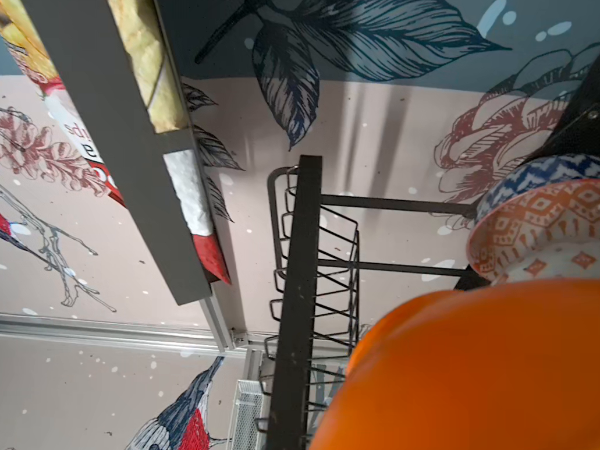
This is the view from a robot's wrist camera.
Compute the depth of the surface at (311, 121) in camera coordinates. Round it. The surface at (311, 121) sits about 44 centimeters away.
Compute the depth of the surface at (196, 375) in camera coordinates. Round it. The surface at (196, 375) sits about 79 centimeters away.
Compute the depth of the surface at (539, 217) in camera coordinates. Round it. The surface at (539, 217) sits about 24 centimeters away.
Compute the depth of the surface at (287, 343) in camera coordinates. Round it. The surface at (287, 343) sits about 22 centimeters away.
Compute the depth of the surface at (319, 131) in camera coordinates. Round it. The surface at (319, 131) sits about 44 centimeters away.
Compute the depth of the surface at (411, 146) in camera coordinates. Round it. The surface at (411, 146) sits about 44 centimeters away.
